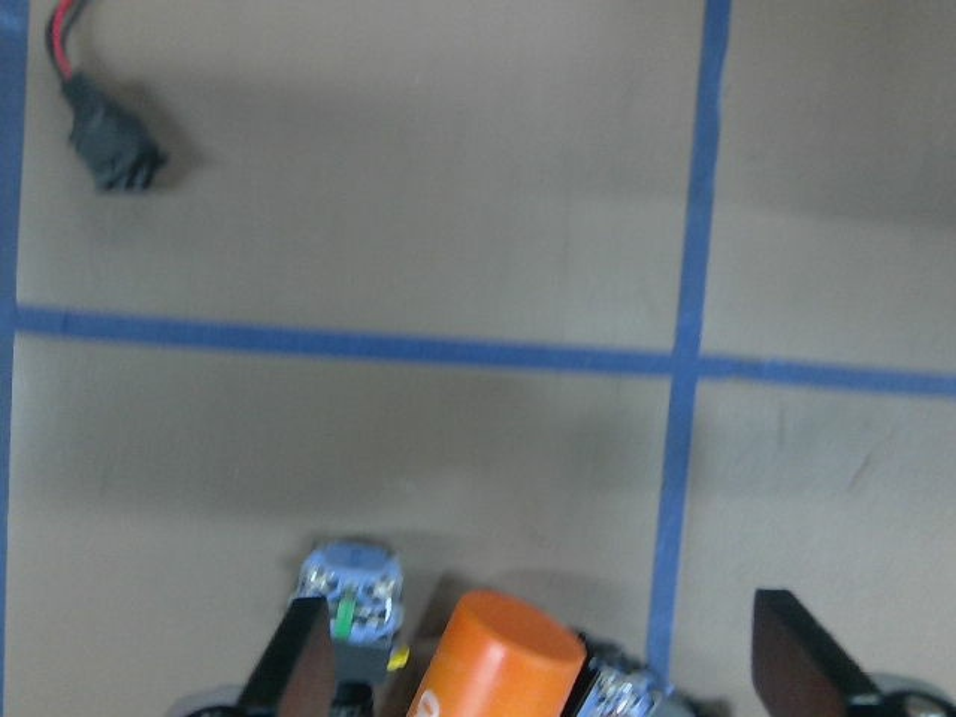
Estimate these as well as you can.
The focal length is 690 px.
To line the gripper up with the orange cylinder at pixel <505, 660>, it should move 0.006 m to the left and 0.041 m down.
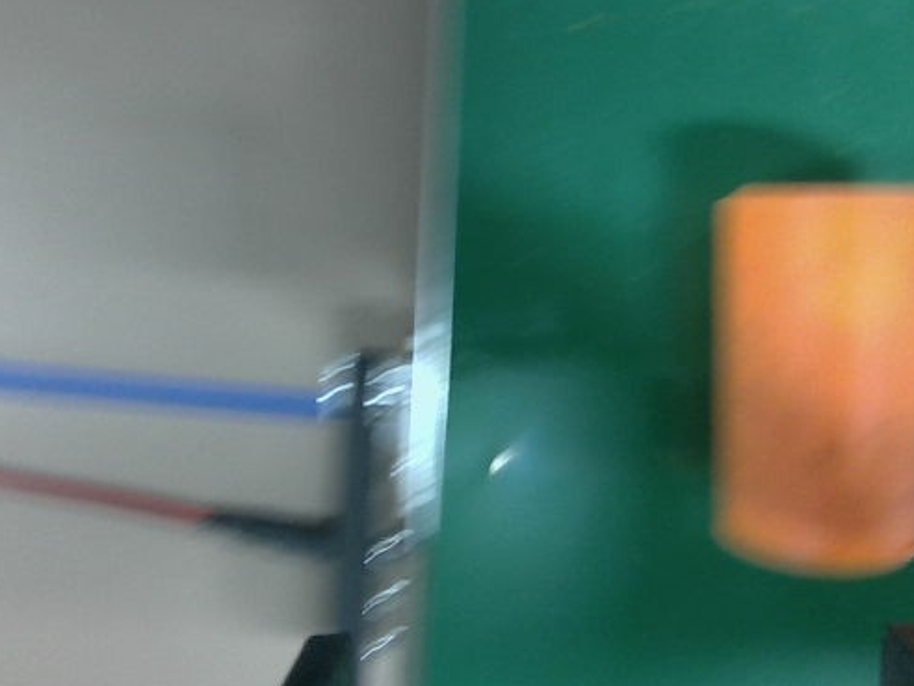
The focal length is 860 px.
To line the gripper up with the orange cylinder at pixel <829, 300>, it should move 0.055 m to the right and 0.061 m up.
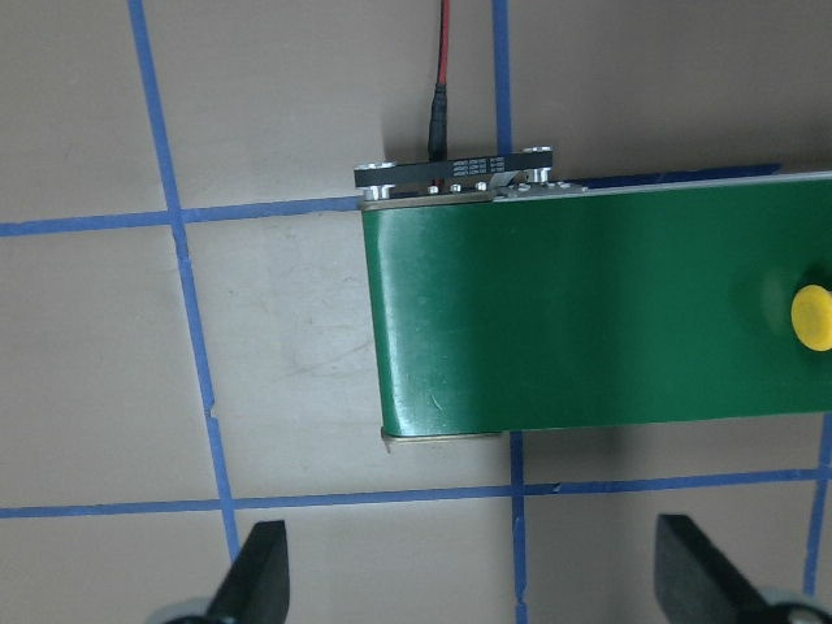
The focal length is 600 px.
To line the gripper up with the yellow button at pixel <813, 299>, it should move 0.219 m to the right and 0.044 m up.
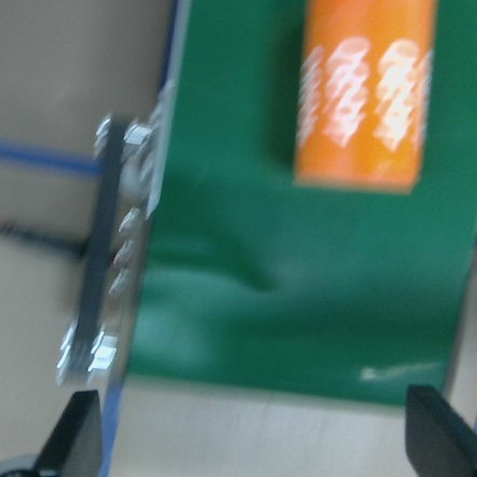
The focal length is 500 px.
To line the gripper up with the orange cylinder at pixel <371, 8>, it should move 0.052 m to the right and 0.137 m up.
